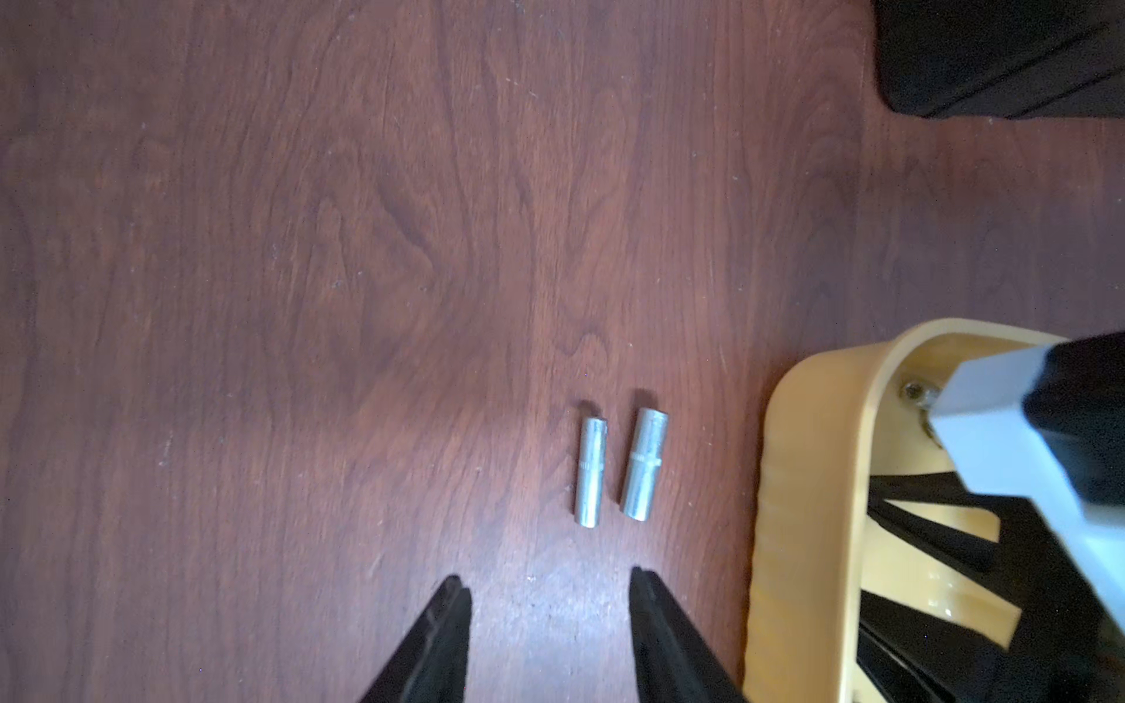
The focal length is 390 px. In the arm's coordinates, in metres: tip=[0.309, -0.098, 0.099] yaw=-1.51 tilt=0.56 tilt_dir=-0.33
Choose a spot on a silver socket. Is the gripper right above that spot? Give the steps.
Silver socket: pixel (650, 430)
Spot straight below the gripper: (512, 481)
Error right in the image: about 0.063 m
Error up in the image: about 0.021 m
Image right, in the arm's axes = (cos(yaw), sin(yaw)) = (cos(-1.51), sin(-1.51)) = (0.061, -0.998)
Image up, in the arm's axes = (-sin(yaw), cos(yaw)) = (0.998, 0.061)
Move = error right * image right + error up * image up = 0.063 * (0.061, -0.998) + 0.021 * (0.998, 0.061) = (0.025, -0.062) m
Goal = tip + move = (0.309, -0.098) + (0.025, -0.062) = (0.334, -0.160) m
Length of the move = sqrt(0.025^2 + (-0.062)^2) = 0.067 m
Lined up (within 0.02 m)? 0.067 >= 0.02, so no
